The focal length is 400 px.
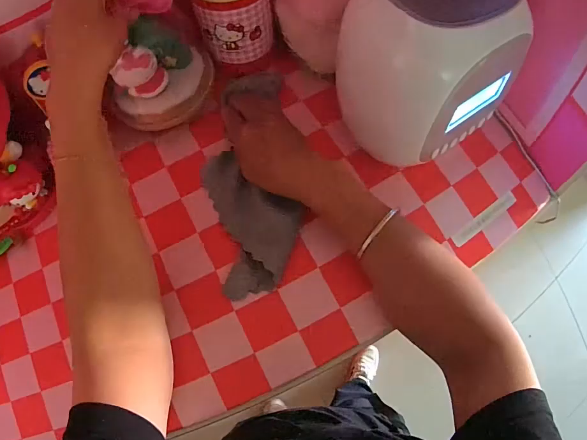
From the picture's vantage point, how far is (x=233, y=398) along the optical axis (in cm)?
33.0

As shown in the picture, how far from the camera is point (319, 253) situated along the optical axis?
38.5 cm

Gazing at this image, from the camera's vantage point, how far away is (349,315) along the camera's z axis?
0.364 m

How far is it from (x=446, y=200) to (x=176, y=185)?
294 mm

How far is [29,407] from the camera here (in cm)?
31.2

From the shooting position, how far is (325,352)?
13.85 inches

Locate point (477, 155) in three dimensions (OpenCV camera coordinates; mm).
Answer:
(222, -70, 427)

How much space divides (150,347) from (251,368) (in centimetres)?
9.9

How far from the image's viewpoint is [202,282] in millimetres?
371

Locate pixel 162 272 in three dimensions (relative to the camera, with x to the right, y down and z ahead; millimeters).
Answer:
(-128, 53, 374)

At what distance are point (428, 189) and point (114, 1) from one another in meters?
0.359

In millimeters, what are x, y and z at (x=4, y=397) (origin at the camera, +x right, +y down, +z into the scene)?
(-295, 203, 311)

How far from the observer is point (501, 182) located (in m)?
0.416

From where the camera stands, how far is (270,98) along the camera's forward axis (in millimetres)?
420

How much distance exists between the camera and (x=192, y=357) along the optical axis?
0.349 m

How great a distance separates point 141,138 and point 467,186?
1.248 ft
